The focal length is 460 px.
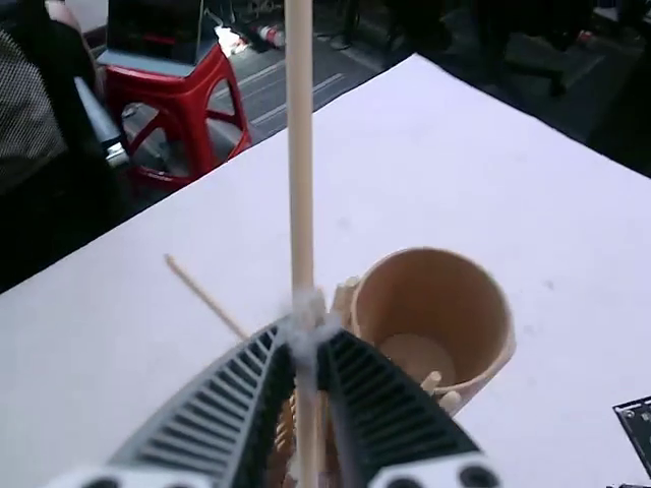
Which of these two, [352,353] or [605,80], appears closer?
[352,353]

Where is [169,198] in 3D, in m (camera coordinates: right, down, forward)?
(-0.176, -0.052, 0.516)

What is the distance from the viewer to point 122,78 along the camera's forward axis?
1.224 metres

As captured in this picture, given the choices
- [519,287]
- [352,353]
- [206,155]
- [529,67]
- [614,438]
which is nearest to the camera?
[352,353]

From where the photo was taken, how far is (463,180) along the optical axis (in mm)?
534

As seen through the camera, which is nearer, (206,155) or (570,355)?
(570,355)

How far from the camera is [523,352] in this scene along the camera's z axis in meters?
0.405

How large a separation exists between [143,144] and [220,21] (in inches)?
34.02

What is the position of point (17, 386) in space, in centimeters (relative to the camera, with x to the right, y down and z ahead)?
(-25.7, 11.8, 38.3)

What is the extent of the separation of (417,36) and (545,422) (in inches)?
73.50

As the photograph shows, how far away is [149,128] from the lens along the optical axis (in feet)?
5.159

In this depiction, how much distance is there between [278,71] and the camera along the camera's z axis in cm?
203.1

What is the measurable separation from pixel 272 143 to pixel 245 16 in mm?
1958

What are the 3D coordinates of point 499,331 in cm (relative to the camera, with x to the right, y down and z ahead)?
(8.3, 4.1, 22.1)

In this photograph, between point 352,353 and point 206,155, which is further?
point 206,155

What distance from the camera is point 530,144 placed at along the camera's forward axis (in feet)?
1.872

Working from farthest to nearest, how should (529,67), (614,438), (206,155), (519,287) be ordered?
1. (529,67)
2. (206,155)
3. (519,287)
4. (614,438)

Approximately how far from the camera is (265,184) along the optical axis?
0.529m

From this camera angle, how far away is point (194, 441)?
0.284 ft

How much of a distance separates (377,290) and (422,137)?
380mm

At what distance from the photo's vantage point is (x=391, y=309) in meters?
0.269

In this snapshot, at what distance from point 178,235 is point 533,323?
359mm

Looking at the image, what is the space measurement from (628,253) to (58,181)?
0.722 metres
